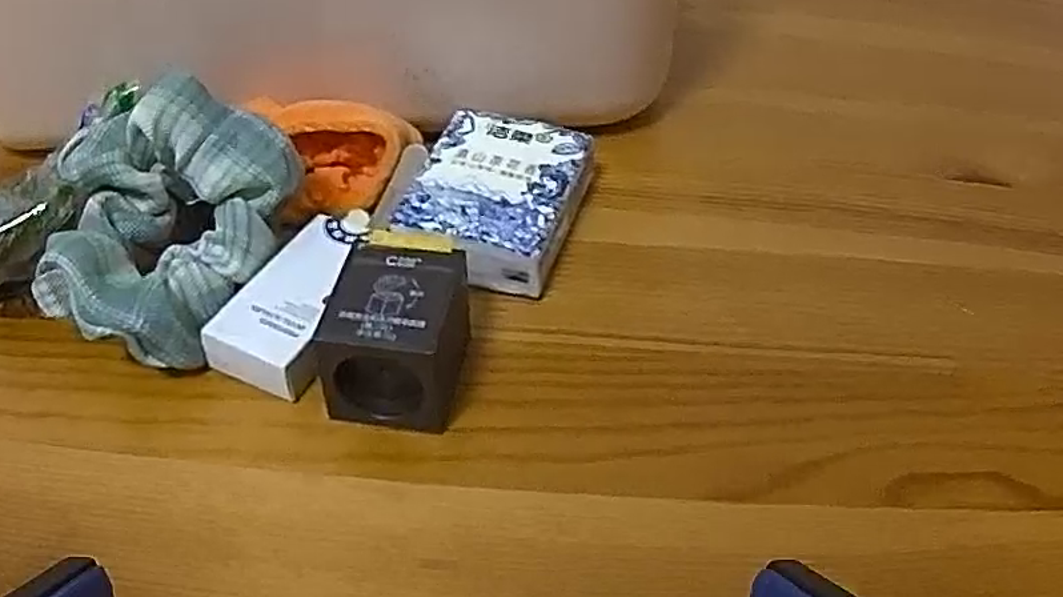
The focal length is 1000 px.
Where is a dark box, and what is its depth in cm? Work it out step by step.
Pixel: (388, 337)
Opposite edges: (381, 423), (402, 248)
Size in the image = √((402 - 381)² + (423 - 248)²) = 176 px
Real size ≈ 4.8 cm
Distance from the camera = focal length · real size / size in the image = 1000 · 4.8 / 176 = 27.3 cm
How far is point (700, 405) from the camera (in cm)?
27.1
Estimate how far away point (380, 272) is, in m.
0.268
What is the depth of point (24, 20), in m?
0.317
